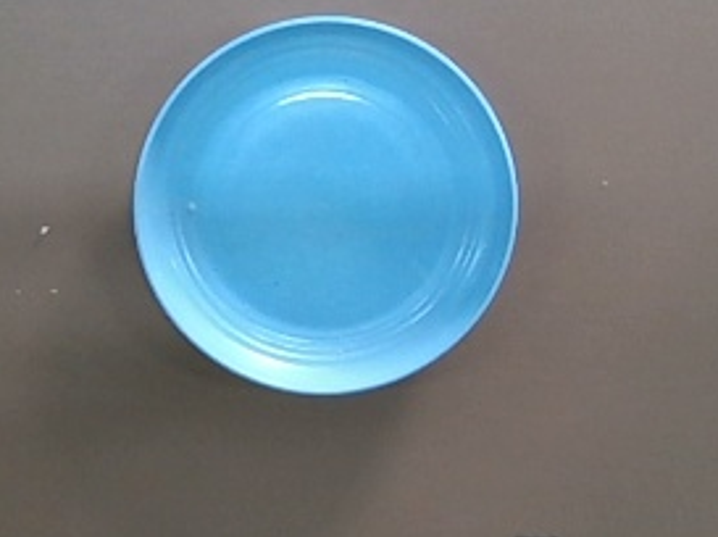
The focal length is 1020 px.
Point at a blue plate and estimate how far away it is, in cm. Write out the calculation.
Location: (327, 175)
Endpoints: (191, 339), (459, 71)
Span in pixels = sqrt((459 - 191)^2 + (339 - 71)^2) = 379 px
Physical span ≈ 19.6 cm
Distance = focal length * physical span / span in pixels = 1020 * 19.6 / 379 = 52.7 cm
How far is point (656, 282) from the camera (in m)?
0.565
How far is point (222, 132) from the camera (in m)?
0.536
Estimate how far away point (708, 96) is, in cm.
55.3
